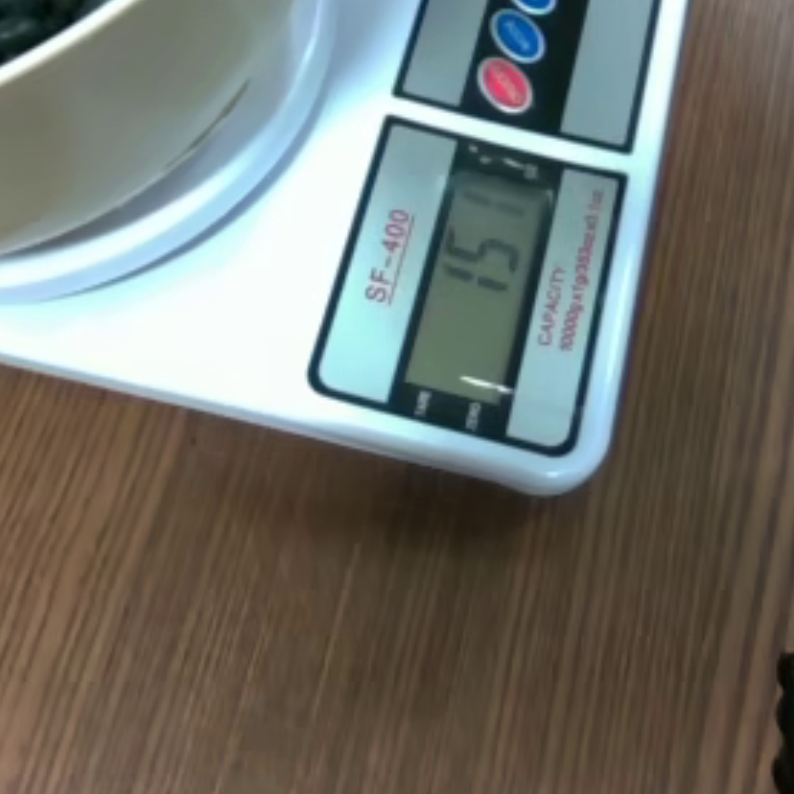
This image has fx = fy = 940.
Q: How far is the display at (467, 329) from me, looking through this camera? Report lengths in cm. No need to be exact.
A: 20 centimetres
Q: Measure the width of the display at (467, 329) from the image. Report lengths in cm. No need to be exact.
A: 2 centimetres
